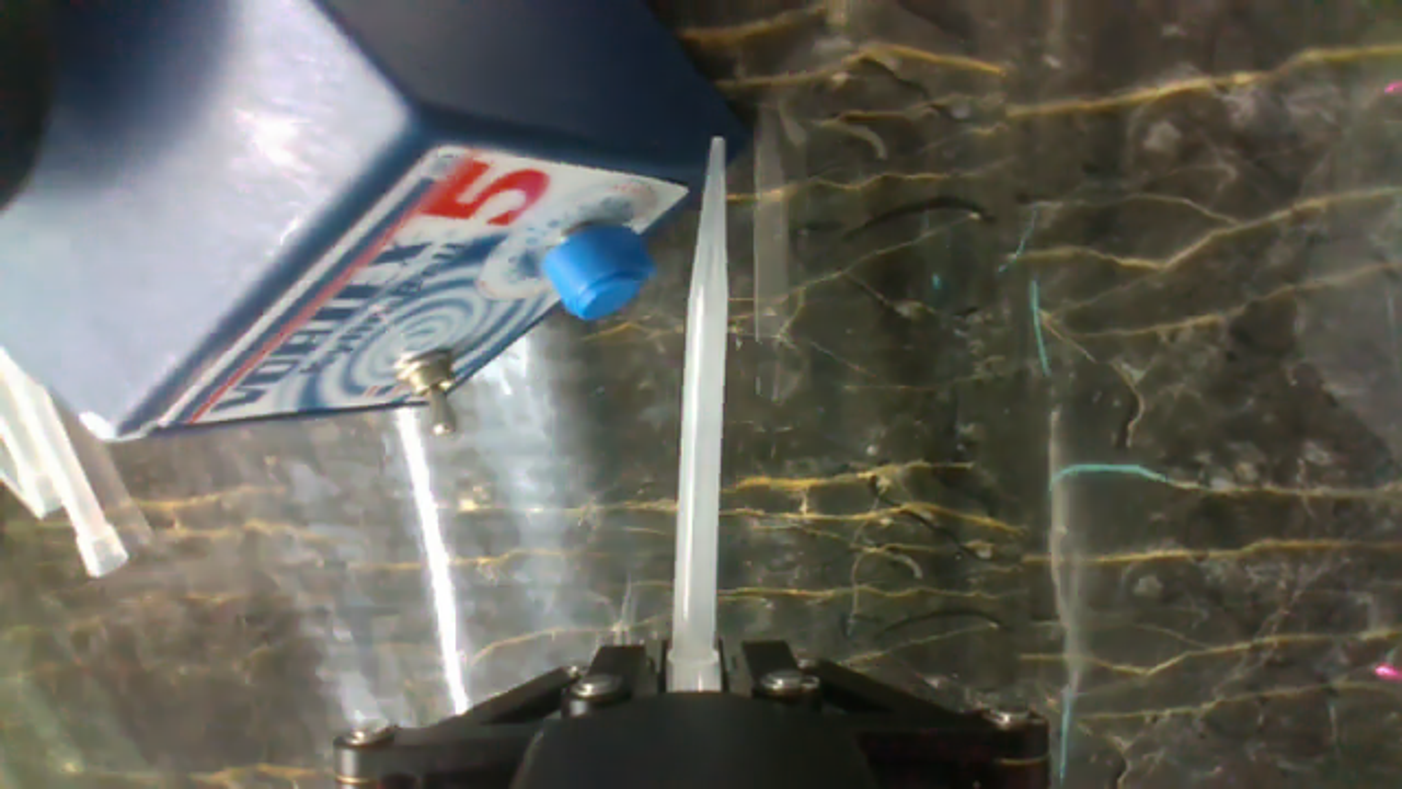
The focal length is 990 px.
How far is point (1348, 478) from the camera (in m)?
0.30
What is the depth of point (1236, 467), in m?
0.30
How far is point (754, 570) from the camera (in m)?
0.36
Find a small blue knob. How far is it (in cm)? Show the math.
Location: (596, 266)
Opposite edges: (559, 295), (640, 241)
Size in pixels = √((640 - 559)² + (295 - 241)²) = 97 px
Real size ≈ 2.4 cm
Distance = focal length × real size / size in pixels = 990 × 2.4 / 97 = 24.5 cm
